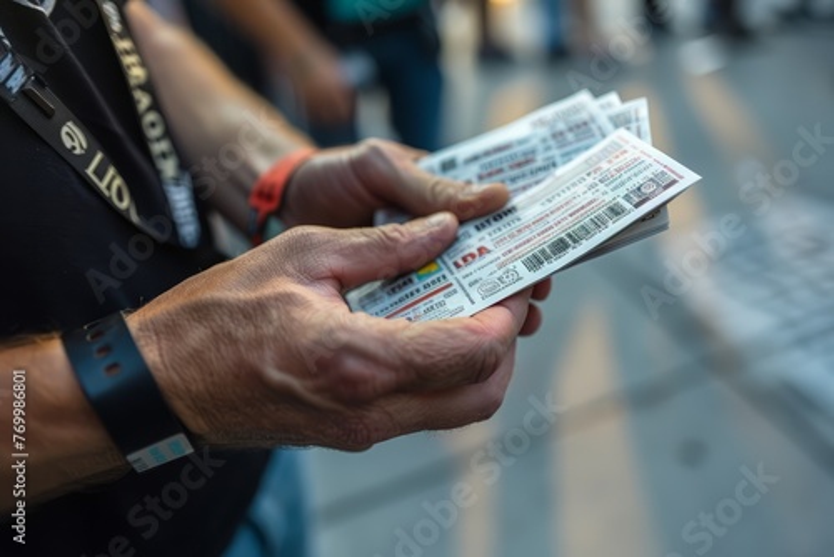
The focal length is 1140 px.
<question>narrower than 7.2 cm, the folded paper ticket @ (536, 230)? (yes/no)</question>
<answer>Yes</answer>
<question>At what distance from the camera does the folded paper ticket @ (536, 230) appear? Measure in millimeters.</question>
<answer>493 mm</answer>
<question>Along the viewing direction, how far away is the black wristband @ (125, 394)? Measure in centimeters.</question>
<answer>41 cm</answer>
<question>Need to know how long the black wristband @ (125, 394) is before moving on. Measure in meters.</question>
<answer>0.06 m</answer>
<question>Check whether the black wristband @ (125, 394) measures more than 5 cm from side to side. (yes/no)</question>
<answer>No</answer>
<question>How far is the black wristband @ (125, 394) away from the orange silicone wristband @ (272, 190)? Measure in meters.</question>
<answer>0.19 m</answer>
